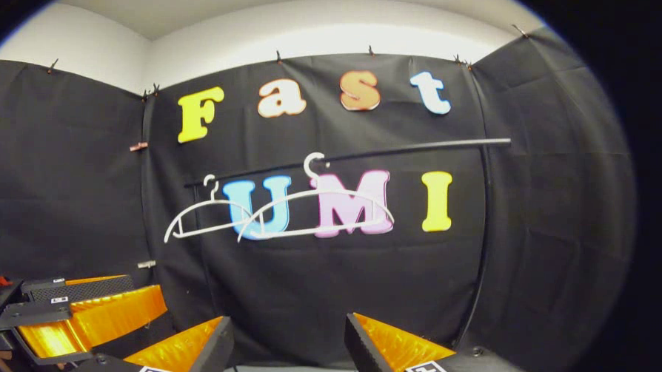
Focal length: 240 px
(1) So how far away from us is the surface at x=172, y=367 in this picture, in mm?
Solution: 57 mm.
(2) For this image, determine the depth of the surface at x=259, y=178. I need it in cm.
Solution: 102.8 cm.
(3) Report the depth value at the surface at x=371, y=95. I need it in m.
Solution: 1.087 m.
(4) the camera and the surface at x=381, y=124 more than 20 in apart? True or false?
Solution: True.
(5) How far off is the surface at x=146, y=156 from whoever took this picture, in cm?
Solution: 98.8 cm.
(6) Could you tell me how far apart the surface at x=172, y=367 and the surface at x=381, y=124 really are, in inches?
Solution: 45.1 in.
